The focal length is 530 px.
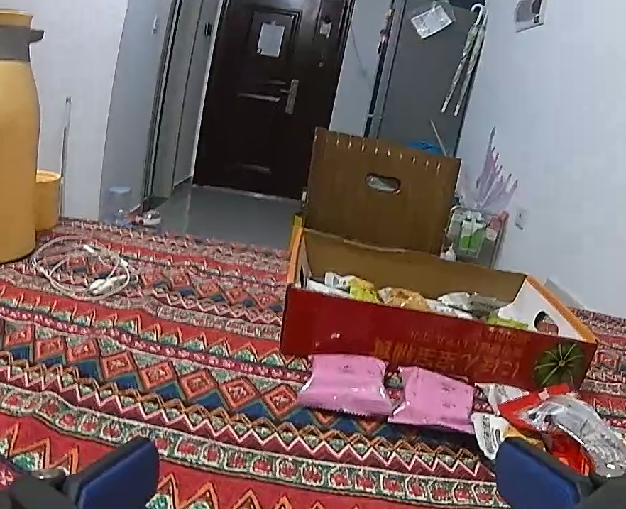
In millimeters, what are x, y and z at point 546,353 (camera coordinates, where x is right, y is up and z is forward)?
(236, -96, 491)

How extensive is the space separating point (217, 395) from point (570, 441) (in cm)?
28.8

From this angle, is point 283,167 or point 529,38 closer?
point 529,38

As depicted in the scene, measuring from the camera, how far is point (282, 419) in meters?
0.394

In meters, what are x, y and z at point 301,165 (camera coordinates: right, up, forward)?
(-0.113, 0.852, 5.000)

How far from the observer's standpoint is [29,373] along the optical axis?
0.378 metres

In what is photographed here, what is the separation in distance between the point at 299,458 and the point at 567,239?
154.0 cm

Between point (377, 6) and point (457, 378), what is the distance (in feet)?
15.592

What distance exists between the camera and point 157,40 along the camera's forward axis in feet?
10.506

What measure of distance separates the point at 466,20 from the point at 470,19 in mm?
26

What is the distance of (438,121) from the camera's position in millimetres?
3128

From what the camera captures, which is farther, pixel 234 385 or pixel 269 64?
pixel 269 64

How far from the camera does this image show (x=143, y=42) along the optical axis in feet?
9.631

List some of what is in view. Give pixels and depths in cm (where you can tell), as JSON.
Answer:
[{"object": "white cable", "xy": [84, 268]}, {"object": "red cardboard box", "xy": [432, 332], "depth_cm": 48.6}]

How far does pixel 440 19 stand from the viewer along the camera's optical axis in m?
2.940

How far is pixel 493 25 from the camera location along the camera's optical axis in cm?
274.7

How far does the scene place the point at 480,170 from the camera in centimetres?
265.9

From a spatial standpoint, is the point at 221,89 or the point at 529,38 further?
the point at 221,89
